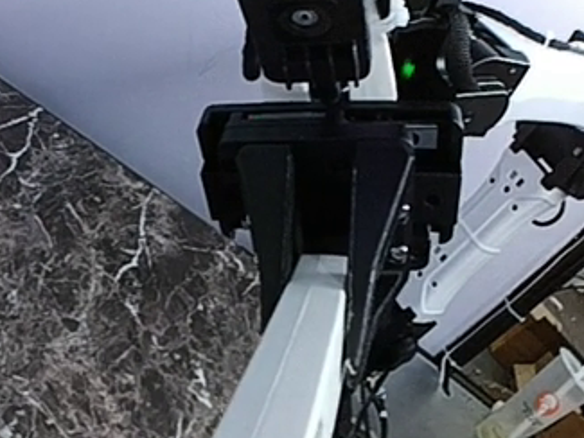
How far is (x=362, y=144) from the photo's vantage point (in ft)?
0.70

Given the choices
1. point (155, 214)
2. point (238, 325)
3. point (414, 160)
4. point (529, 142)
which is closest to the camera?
point (414, 160)

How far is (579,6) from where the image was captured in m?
0.69

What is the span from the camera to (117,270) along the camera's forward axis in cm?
58.8

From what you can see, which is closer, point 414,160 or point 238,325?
point 414,160

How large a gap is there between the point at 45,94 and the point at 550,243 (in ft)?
2.41

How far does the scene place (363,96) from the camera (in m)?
0.23

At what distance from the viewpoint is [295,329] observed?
16.2cm

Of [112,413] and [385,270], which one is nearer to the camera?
[385,270]

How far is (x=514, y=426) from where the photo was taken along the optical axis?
0.85 meters

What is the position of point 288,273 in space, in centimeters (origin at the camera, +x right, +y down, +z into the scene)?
(-0.1, 1.7, 19.7)

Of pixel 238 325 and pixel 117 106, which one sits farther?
pixel 117 106

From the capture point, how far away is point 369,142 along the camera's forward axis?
0.21 m

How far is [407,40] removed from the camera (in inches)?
12.19

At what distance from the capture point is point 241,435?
0.373 feet

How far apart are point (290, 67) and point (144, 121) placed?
2.073ft

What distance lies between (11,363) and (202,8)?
19.13 inches

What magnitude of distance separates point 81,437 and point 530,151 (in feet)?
1.50

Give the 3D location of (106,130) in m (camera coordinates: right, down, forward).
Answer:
(-0.244, -0.121, 0.793)

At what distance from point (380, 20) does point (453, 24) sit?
10.7 cm

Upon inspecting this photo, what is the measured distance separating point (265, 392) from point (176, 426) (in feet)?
1.31

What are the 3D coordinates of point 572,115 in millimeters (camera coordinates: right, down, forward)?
(213, -79, 432)

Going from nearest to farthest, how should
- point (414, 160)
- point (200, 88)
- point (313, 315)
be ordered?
point (313, 315), point (414, 160), point (200, 88)
